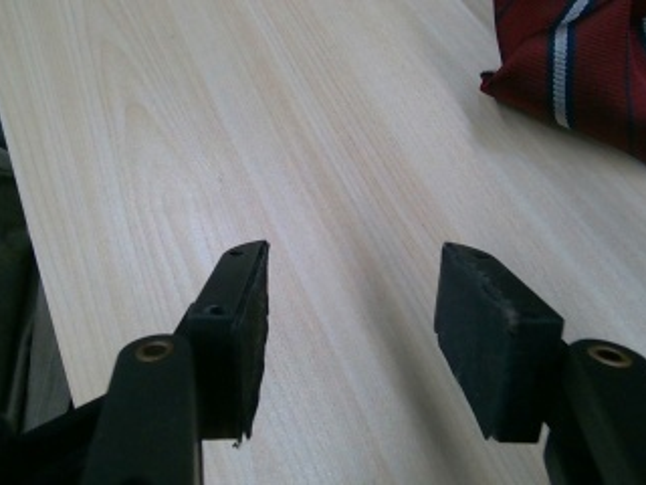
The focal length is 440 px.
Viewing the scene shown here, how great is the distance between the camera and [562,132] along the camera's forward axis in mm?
156

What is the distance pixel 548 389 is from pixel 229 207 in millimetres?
134

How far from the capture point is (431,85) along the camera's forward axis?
171mm

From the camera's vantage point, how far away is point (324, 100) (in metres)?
0.18

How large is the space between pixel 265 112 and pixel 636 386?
159mm

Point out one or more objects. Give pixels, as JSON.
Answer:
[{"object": "red striped bow tie", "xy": [628, 69]}]

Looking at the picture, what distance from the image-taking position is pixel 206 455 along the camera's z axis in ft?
0.51

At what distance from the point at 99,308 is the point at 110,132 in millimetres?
82

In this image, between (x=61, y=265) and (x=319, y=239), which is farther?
(x=61, y=265)

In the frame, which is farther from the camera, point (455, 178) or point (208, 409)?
point (455, 178)

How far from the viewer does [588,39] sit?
0.13 meters

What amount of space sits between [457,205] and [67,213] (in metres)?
0.17

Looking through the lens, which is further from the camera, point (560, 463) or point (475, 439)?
point (475, 439)

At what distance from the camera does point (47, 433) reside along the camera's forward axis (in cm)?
6.1

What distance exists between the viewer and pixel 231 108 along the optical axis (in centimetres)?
18.9

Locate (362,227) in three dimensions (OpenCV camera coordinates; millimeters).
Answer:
(14, -6, 163)

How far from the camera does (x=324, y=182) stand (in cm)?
17.1

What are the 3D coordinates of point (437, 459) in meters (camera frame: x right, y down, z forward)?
(0.036, 0.069, 0.139)
